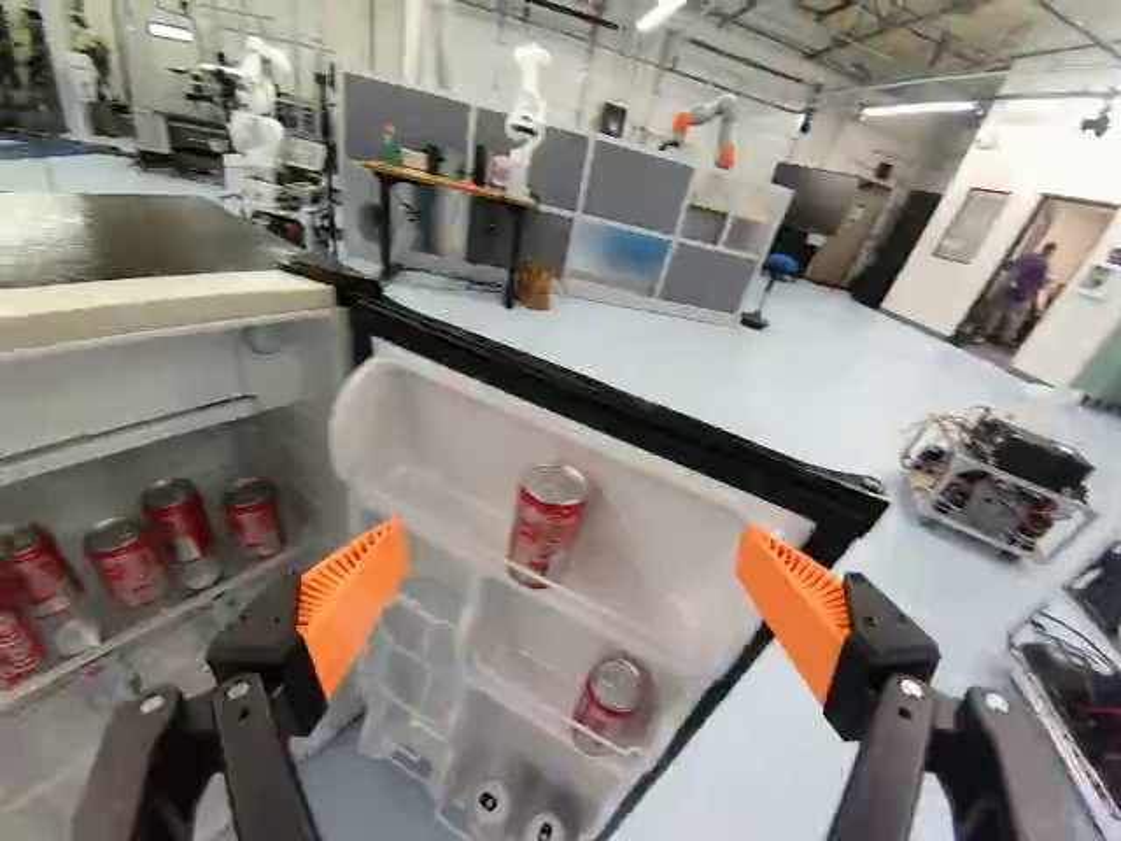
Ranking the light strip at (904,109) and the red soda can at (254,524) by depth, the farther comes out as the light strip.
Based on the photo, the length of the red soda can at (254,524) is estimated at 0.1 meters.
